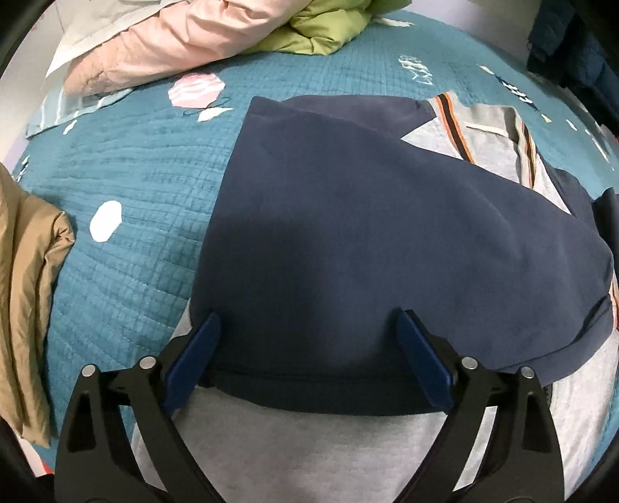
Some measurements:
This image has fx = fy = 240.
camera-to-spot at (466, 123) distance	15.4 centimeters
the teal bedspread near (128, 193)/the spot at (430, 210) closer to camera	the spot at (430, 210)
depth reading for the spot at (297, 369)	9.7 centimeters
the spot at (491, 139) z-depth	14.8 centimeters
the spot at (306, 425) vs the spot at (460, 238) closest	the spot at (306, 425)
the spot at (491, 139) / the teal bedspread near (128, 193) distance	31.2 centimeters
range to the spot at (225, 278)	11.2 centimeters
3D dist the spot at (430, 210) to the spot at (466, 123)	12.1 centimeters
